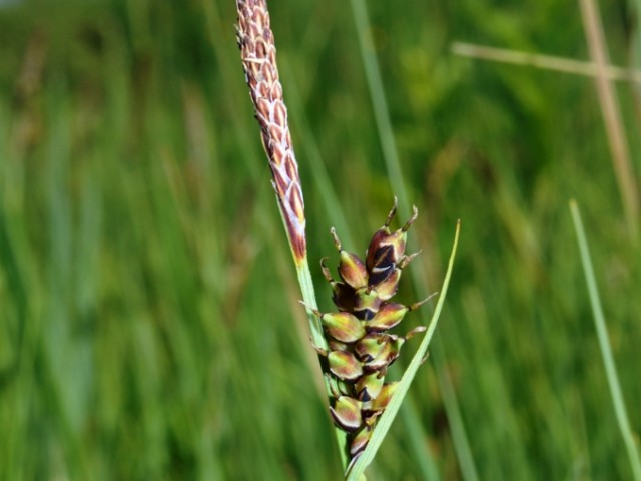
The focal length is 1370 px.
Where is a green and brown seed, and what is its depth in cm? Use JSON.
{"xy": [366, 330], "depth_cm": 10.5}
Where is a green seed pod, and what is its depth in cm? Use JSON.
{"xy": [350, 266], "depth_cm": 10.7}
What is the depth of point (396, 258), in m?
0.106
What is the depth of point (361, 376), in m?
0.104
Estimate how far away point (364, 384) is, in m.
0.104
